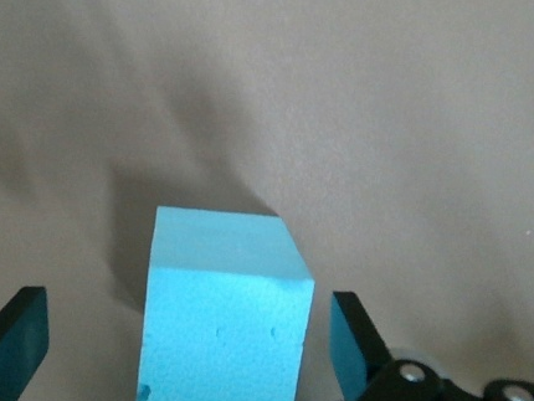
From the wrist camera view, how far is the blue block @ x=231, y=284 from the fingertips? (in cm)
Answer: 1.9cm
